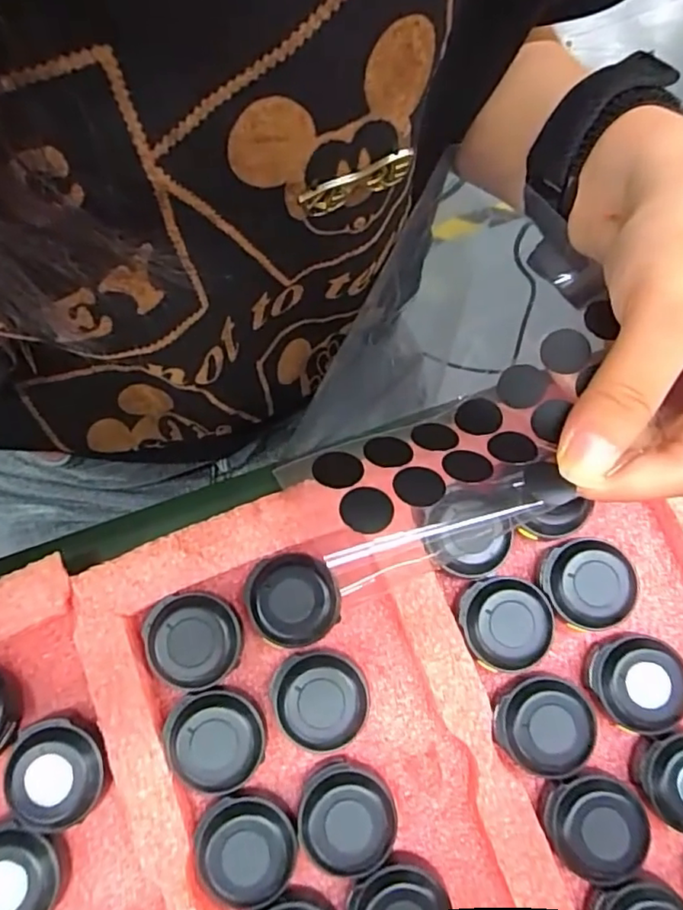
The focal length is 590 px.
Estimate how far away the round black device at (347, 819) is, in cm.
17.9
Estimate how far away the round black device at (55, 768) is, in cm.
17.8
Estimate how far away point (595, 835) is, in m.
0.174
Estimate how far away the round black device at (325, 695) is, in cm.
18.7
